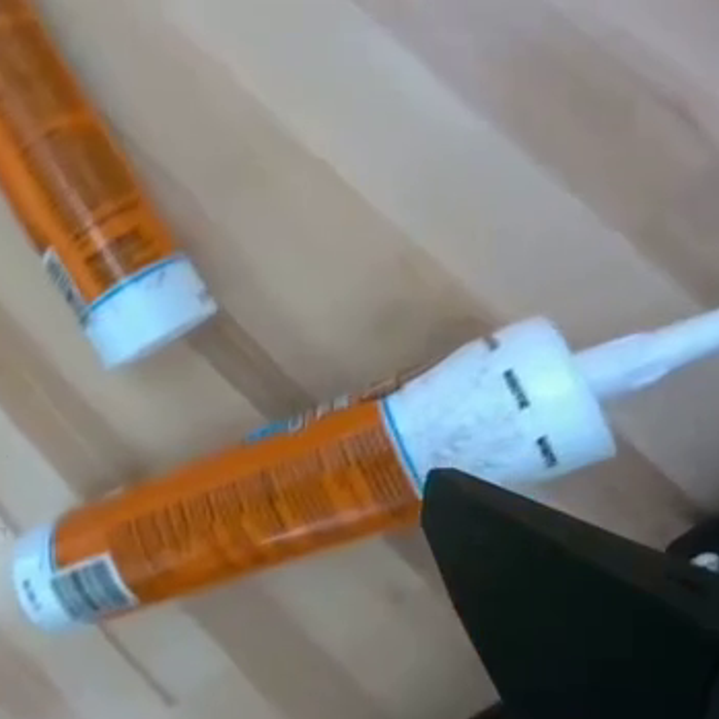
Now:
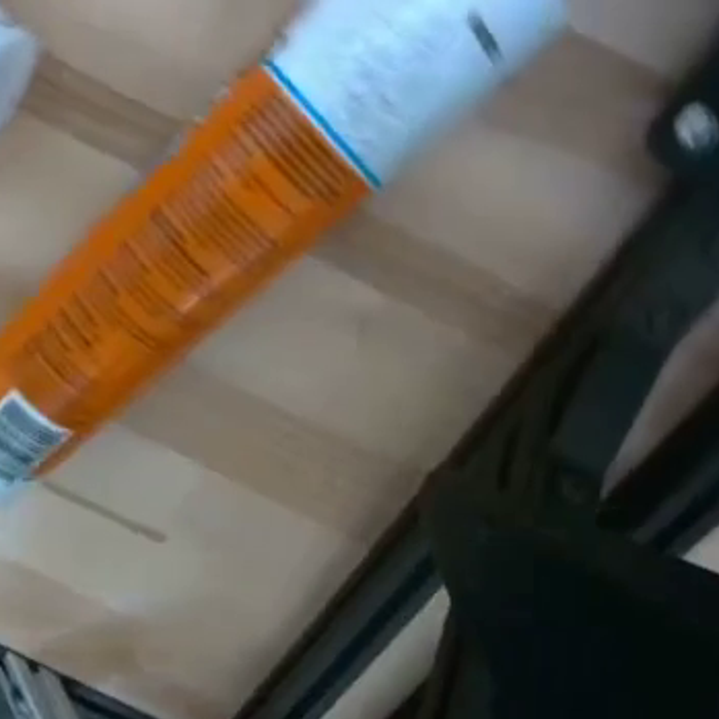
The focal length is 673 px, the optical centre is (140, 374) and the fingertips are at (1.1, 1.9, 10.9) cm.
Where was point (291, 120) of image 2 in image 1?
[386, 452]
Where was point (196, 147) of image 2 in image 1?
[311, 436]
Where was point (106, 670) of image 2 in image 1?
out of view
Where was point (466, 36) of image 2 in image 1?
[532, 444]
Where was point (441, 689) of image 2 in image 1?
out of view
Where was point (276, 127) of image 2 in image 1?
[373, 452]
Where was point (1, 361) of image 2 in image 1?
[105, 525]
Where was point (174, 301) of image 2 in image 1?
[253, 538]
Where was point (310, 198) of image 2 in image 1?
[381, 509]
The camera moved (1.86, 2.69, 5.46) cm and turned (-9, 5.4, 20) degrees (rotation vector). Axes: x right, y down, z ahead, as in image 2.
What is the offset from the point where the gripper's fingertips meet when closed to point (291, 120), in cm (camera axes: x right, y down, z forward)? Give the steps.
In image 1: (386, 452)
Lens distortion: small
Without the rotation = (386, 452) rotated by (9, -5.4, -20) degrees = (311, 272)
Disparity in y = 272 - 120 = 152 px
Pixels from centre = 272 - 374 = -102 px
Depth = (focal length * move down - pixels from centre * move ahead) / disparity = (673 * 2.69 - (-102) * 5.46) / 152 = (1810.37 - (-556.92)) / 152 = 2367.29 / 152 = 15.6 cm
Right of the camera = (x - centre x) * depth / focal length = (291 - 140) * 15.6 / 673 = 3.5 cm
Down from the camera = (y - centre y) * depth / focal length = (120 - 374) * 15.6 / 673 = -5.9 cm
Offset = (right, down, depth) - fingertips = (3.5, -5.9, 15.6) - (1.1, 1.9, 10.9) = (2.4, -7.8, 4.7) cm
Is that point where the fingertips would close? no
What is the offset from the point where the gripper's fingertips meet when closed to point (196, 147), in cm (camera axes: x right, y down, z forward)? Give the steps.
In image 1: (311, 436)
Lens distortion: small
Without the rotation = (311, 436) rotated by (9, -5.4, -20) degrees = (239, 281)
Disparity in y = 281 - 147 = 134 px
Pixels from centre = 281 - 374 = -93 px
Depth = (focal length * move down - pixels from centre * move ahead) / disparity = (673 * 2.69 - (-93) * 5.46) / 134 = (1810.37 - (-507.78)) / 134 = 2318.15 / 134 = 17.3 cm
Right of the camera = (x - centre x) * depth / focal length = (196 - 140) * 17.3 / 673 = 1.4 cm
Down from the camera = (y - centre y) * depth / focal length = (147 - 374) * 17.3 / 673 = -5.8 cm
Offset = (right, down, depth) - fingertips = (1.4, -5.8, 17.3) - (1.1, 1.9, 10.9) = (0.3, -7.7, 6.4) cm
Is that point where the fingertips would close? no
